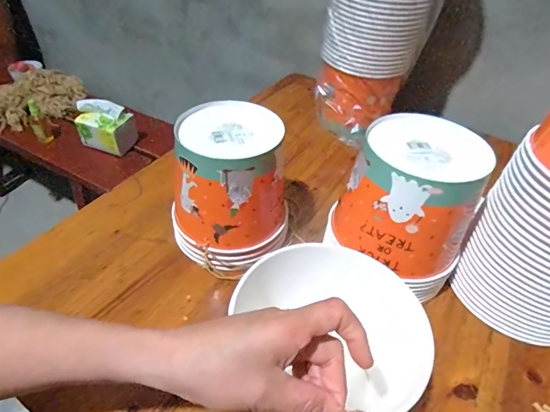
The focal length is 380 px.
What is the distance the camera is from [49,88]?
3.748 feet

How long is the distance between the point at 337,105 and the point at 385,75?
97 millimetres

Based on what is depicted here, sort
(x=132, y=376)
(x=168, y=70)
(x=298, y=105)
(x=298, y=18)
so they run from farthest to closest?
1. (x=168, y=70)
2. (x=298, y=18)
3. (x=298, y=105)
4. (x=132, y=376)

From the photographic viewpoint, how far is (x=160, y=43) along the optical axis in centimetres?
116.2

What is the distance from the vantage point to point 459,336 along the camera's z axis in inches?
18.21

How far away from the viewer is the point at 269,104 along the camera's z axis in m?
0.836

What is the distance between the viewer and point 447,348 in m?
0.448

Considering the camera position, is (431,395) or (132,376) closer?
(132,376)

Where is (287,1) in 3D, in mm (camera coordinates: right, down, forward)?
(30, -545, 1025)

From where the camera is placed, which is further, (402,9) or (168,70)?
(168,70)

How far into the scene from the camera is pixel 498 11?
74.6 cm

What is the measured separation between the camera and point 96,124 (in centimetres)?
96.9

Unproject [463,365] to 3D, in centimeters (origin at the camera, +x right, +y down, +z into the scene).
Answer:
(21.1, 17.9, 43.6)

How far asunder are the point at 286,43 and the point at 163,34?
37.4cm

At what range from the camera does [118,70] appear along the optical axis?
1279 millimetres

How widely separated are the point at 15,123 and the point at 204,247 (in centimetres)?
94.3

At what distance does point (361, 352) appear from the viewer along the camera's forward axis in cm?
25.2

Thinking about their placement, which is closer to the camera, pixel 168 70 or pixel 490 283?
pixel 490 283

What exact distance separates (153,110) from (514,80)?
3.829 ft

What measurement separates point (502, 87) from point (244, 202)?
2.143 feet

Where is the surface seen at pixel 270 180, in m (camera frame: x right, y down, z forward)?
(-0.006, -0.030, 0.448)

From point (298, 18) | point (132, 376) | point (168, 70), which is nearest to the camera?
point (132, 376)

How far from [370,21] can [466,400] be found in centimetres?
55.0
